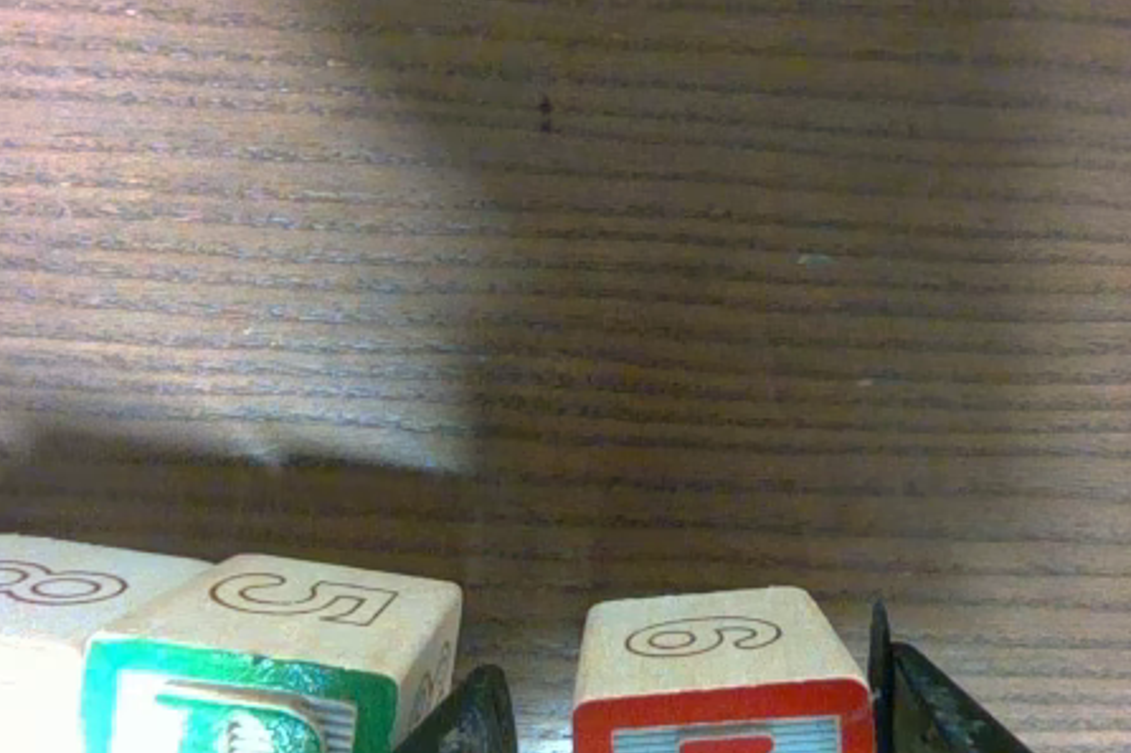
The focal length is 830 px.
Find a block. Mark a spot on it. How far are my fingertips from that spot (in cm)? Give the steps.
Where the fingertips would meet: pixel (674, 735), depth: about 9.5 cm
Block: pixel (721, 713), depth: about 8.0 cm
Ahead = object depth - fingertip depth = 8.0 - 9.5 = -1.5 cm
Right of the fingertips: about 0.5 cm
Down from the fingertips: about -0.8 cm
Distance = sqrt(ahead^2 + right^2 + down^2) = sqrt((-1.5)^2 + 0.5^2 + (-0.8)^2) = 1.8 cm
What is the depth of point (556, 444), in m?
0.107
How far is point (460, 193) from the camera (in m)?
0.103
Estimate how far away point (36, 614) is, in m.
0.081
